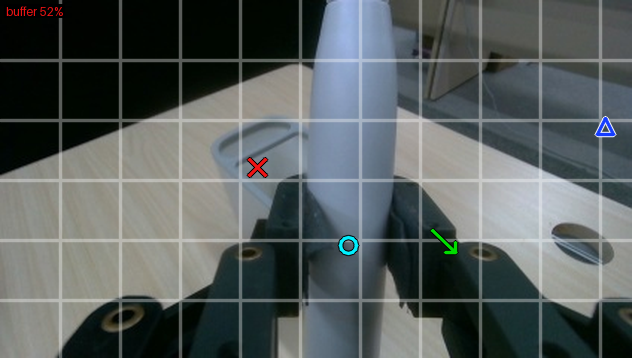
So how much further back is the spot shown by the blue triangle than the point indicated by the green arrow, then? 144.8 cm.
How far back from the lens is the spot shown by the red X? 27.0 cm.
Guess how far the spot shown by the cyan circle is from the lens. 8.8 cm.
